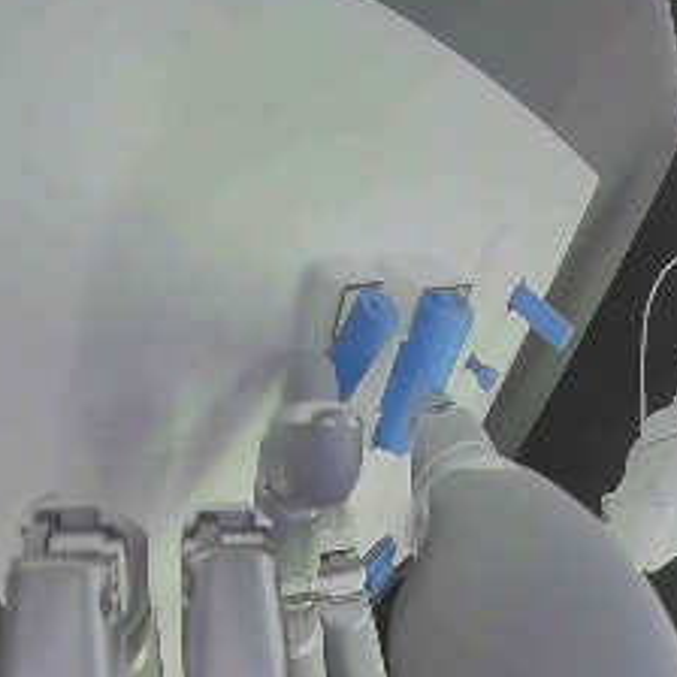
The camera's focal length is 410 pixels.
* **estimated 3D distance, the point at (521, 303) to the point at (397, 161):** 6 in
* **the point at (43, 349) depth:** 3 in
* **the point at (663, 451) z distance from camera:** 11 in
